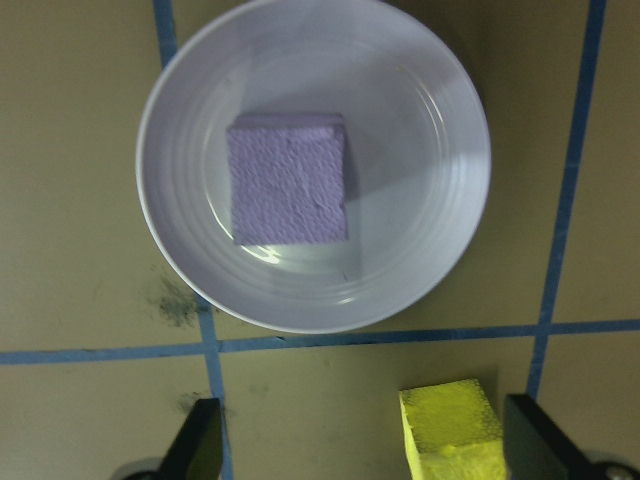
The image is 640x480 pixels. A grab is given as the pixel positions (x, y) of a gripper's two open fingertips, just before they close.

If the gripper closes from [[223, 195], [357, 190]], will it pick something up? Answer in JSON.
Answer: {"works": true}

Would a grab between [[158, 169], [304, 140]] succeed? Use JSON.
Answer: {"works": false, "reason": "finger_hits_object"}

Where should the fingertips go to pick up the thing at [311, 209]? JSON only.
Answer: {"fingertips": [[216, 175], [359, 171]]}

